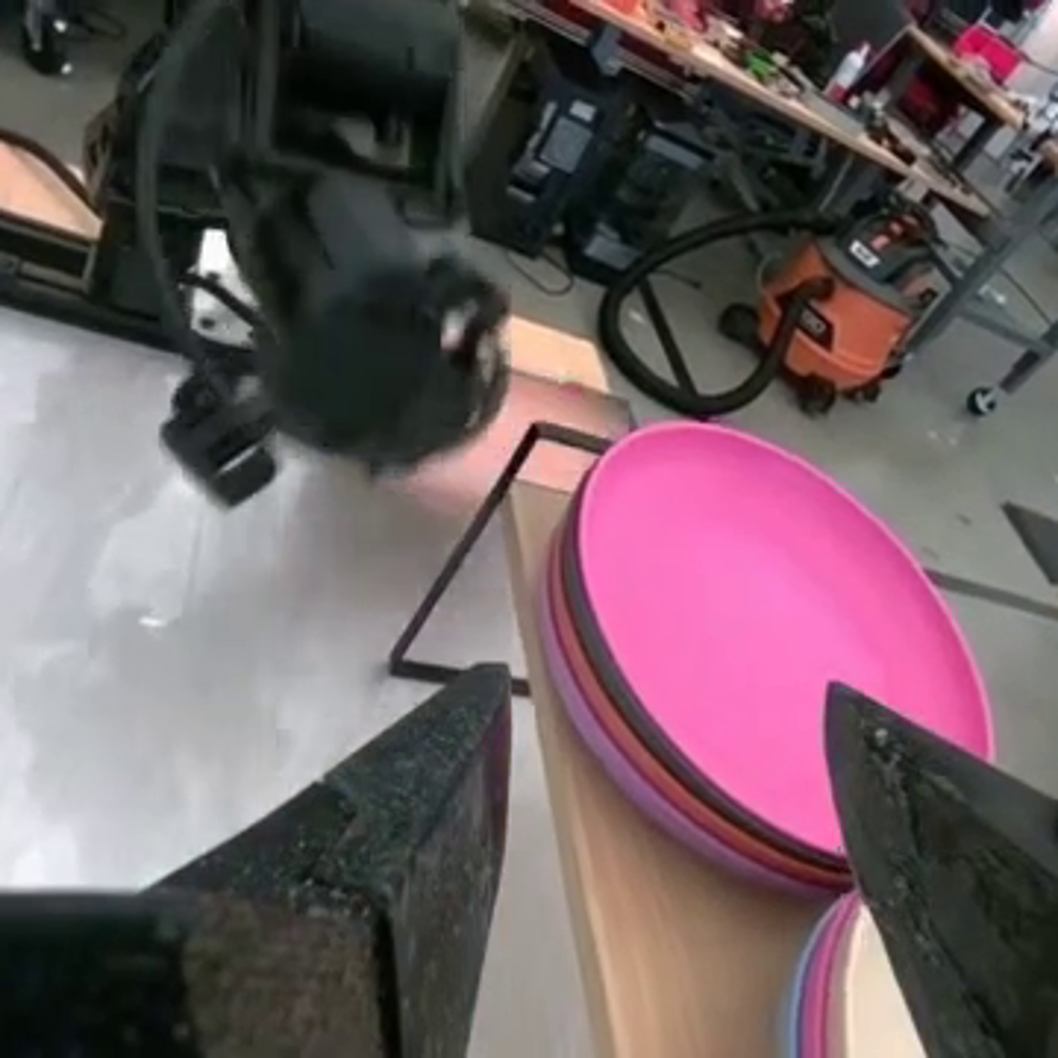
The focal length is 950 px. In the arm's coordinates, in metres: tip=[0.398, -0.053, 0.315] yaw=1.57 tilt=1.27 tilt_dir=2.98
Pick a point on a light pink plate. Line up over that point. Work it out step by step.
Light pink plate: pixel (756, 589)
Spot straight below the gripper: below the picture
Offset right in the picture ≈ 0.141 m
Offset up in the picture ≈ 0.205 m
Picture right, in the arm's axes = (cos(yaw), sin(yaw)) = (cos(1.57), sin(1.57)) = (0.001, 1.000)
Picture up, in the arm's axes = (-sin(yaw), cos(yaw)) = (-1.000, 0.001)
Move = offset right * picture right + offset up * picture up = 0.141 * (0.001, 1.000) + 0.205 * (-1.000, 0.001) = (-0.205, 0.141) m
Goal = tip + move = (0.398, -0.053) + (-0.205, 0.141) = (0.193, 0.088) m
Distance to move = sqrt((-0.205)^2 + 0.141^2) = 0.249 m
Lined up already (within 0.02 m)? 0.249 >= 0.02, so no
